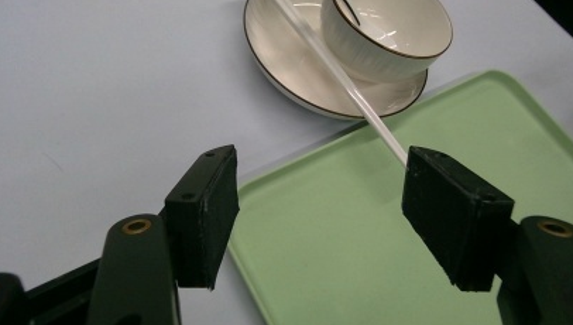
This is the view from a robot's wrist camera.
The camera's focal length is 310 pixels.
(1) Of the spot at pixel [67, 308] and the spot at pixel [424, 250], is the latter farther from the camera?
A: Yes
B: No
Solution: A: Yes
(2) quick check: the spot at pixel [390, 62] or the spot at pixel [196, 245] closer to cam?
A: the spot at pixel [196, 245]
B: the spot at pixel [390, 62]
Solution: A: the spot at pixel [196, 245]
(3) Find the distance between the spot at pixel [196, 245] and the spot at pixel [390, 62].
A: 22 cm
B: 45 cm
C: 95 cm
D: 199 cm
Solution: A: 22 cm
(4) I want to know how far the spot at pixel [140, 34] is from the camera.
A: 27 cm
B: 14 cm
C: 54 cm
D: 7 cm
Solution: A: 27 cm
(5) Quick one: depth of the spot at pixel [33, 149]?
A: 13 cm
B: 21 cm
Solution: B: 21 cm
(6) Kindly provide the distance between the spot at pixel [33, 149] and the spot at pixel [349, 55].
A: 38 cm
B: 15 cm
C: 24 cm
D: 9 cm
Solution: C: 24 cm
